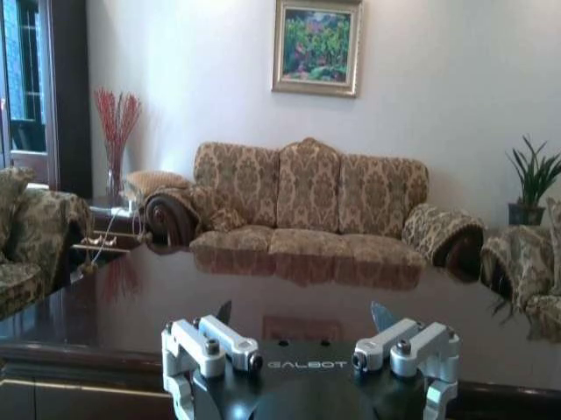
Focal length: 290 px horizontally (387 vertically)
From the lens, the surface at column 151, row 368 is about 0.72 meters away.
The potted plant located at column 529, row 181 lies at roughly 2.45 meters from the camera.
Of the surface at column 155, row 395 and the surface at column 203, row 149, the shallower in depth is the surface at column 155, row 395.
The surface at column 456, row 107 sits 2.65 meters from the camera.
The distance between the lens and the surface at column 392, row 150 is 2.71 meters.
